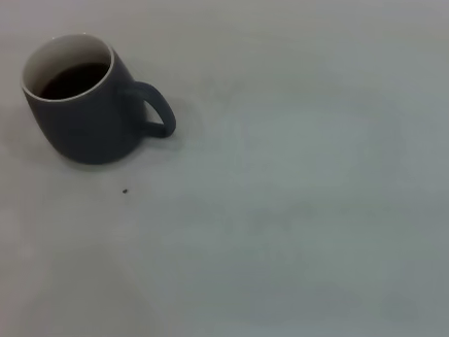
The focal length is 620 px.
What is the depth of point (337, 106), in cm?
62.9
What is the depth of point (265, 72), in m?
0.657
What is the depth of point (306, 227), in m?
0.558
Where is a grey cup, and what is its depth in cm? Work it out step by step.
Pixel: (88, 112)
Edges: (38, 124), (132, 77)
Size in the image = √((132 - 38)² + (124 - 77)²) = 105 px
Real size ≈ 9.1 cm
Depth = focal length · real size / size in the image = 620 · 9.1 / 105 = 53.7 cm
